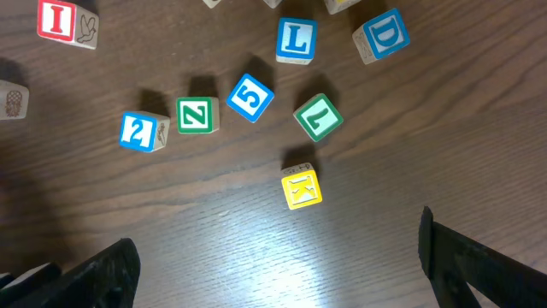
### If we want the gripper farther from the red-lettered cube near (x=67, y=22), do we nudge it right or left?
Right

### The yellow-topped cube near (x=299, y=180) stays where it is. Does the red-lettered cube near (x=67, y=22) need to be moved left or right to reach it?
Right

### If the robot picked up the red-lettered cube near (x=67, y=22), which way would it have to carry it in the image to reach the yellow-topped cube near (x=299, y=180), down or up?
Down

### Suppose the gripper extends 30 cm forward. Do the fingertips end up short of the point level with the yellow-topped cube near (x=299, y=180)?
Nope

